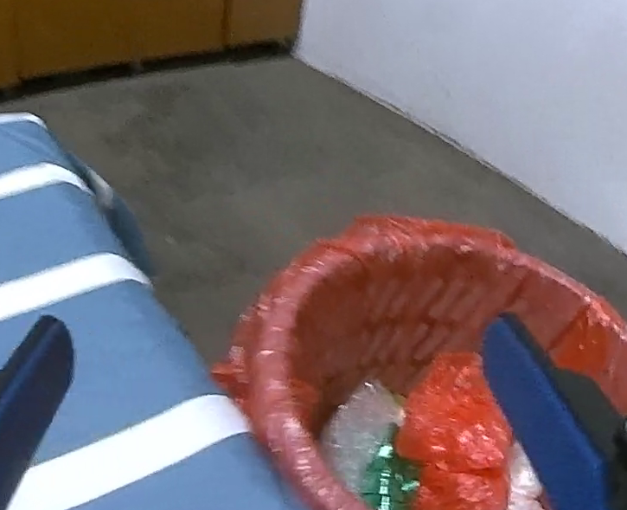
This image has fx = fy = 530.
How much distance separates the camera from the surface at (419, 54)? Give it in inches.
66

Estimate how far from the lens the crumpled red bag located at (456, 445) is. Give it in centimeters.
36

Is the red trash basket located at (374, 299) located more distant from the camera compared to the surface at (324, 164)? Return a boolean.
false

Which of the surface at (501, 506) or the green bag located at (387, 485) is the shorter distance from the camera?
surface at (501, 506)

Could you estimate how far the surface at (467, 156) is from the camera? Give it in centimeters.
166

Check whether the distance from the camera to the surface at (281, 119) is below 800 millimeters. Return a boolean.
false

